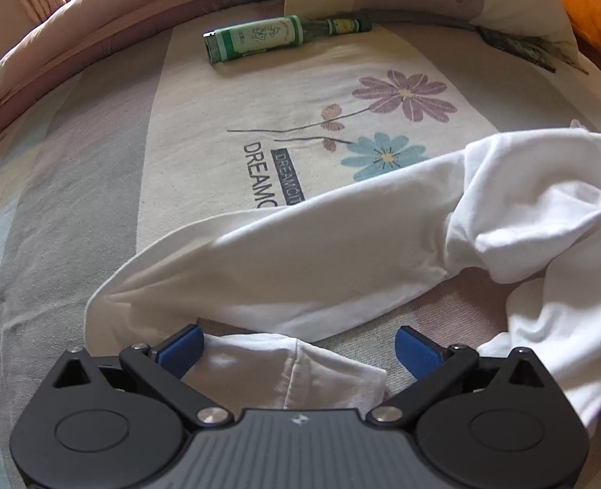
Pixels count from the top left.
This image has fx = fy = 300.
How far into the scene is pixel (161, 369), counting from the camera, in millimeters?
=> 77 millimeters
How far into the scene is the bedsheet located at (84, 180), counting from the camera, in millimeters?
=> 260 millimeters
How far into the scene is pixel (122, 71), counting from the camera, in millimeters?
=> 400 millimeters
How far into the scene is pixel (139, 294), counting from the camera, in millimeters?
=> 151 millimeters
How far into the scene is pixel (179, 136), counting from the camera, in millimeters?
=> 267 millimeters
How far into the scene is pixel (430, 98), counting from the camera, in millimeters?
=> 270 millimeters
